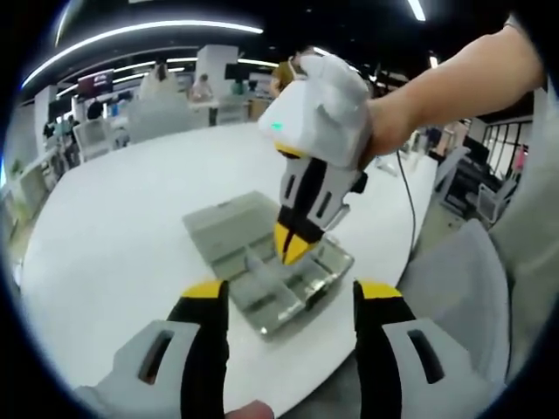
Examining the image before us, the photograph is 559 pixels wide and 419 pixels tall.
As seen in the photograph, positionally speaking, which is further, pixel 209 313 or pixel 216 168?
pixel 216 168

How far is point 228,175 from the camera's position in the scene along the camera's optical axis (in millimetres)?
507

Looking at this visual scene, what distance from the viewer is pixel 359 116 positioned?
0.103 meters

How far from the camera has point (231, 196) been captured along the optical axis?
423 mm

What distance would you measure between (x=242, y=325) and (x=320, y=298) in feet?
0.340

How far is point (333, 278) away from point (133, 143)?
4.189 ft

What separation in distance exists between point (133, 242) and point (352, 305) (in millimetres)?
397

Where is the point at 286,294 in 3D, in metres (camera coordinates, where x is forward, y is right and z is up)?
(0.196, -0.002, -0.104)

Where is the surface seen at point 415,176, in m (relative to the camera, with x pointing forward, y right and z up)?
(0.737, 0.616, 0.131)

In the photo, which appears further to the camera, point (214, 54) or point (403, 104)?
point (214, 54)

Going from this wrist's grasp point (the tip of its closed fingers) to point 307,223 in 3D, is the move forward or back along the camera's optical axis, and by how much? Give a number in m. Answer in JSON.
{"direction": "forward", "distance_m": 0.059}

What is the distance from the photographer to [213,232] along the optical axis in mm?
282

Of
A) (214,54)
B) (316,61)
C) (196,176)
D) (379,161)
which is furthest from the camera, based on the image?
(214,54)

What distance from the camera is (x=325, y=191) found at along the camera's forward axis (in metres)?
0.168

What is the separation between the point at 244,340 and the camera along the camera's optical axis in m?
0.175

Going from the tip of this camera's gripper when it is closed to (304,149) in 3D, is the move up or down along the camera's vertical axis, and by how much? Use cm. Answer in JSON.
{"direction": "up", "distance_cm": 8.4}

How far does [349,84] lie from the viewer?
0.085 meters

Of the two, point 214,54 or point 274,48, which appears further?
point 274,48

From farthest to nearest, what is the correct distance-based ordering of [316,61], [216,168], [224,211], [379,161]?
1. [379,161]
2. [216,168]
3. [224,211]
4. [316,61]

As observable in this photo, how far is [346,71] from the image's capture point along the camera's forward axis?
3.25 inches

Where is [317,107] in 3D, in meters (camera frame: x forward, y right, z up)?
(0.101, 0.018, 0.058)

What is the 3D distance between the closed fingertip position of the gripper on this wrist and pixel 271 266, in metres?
0.159

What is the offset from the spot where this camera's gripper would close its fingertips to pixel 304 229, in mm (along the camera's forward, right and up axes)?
(61, 20, 25)

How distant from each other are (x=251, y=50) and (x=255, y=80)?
992 millimetres

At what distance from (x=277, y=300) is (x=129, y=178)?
59.0 cm

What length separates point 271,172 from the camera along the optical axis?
0.555 m

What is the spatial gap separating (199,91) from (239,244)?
3.663m
